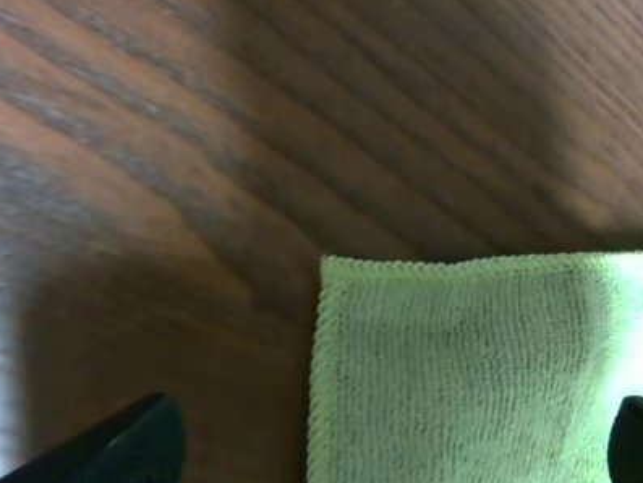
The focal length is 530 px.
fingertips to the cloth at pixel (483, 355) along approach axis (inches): 1.6
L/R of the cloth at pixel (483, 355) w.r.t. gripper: right
